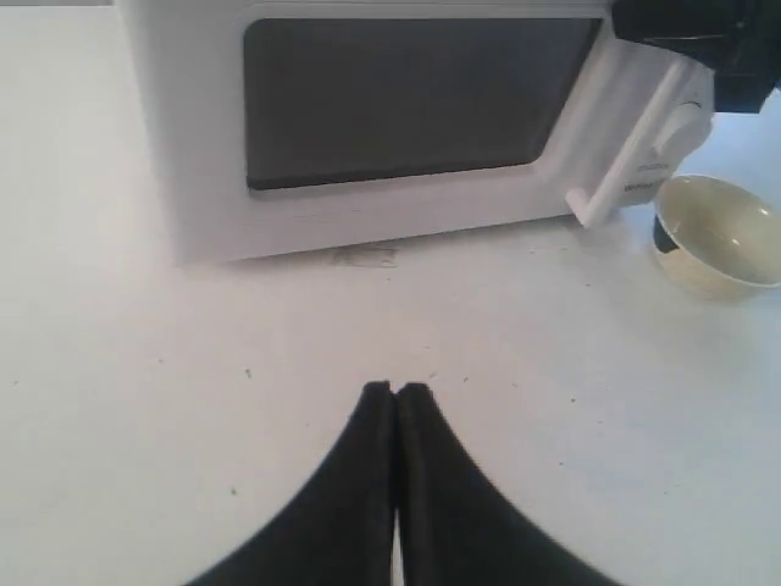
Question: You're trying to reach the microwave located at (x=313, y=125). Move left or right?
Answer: Left

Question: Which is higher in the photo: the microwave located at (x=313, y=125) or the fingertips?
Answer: The microwave located at (x=313, y=125)

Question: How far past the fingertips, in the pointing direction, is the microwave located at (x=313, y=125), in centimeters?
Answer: About 27.5 centimeters

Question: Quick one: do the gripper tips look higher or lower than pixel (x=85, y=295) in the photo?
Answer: Lower

